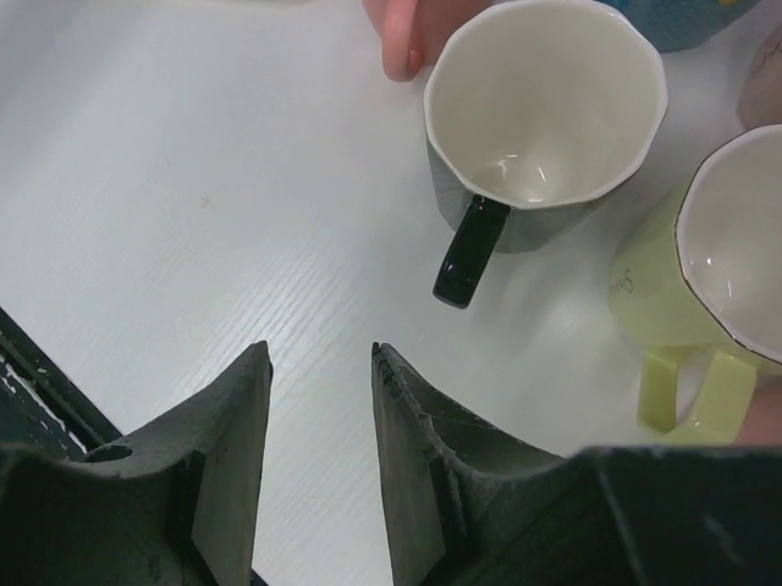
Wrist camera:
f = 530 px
Query: To get the blue mug near 678,23 more centred, should the arm rotate the camera a bit left?
[A] yes [B] no
Result: [B] no
Query: From the camera's view, the glossy ceramic pink mug near 416,23 is on which side of the blue mug near 678,23: left or right?
[A] right [B] left
Result: [B] left
